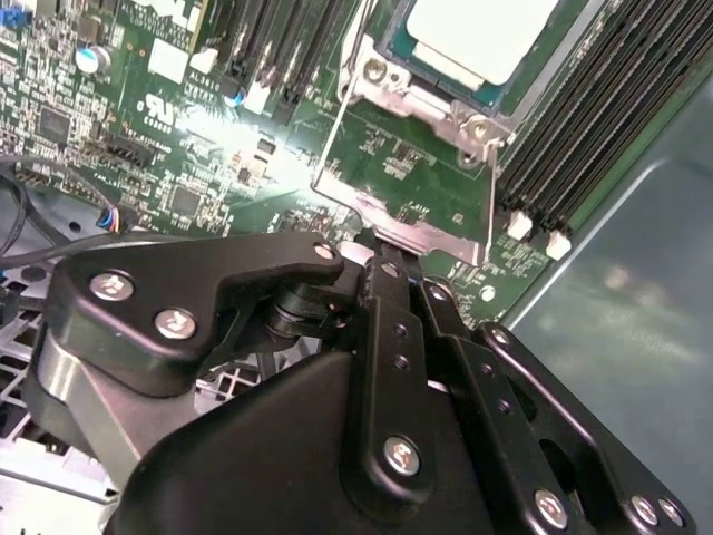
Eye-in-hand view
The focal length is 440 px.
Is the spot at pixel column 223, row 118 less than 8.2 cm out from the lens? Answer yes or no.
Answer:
no
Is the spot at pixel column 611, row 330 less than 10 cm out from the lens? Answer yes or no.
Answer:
no
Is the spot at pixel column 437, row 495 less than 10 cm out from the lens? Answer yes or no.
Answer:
yes
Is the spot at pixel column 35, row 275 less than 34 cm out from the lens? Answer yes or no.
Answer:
yes
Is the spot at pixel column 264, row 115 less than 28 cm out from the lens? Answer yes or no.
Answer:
yes
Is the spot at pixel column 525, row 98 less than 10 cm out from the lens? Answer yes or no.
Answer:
no
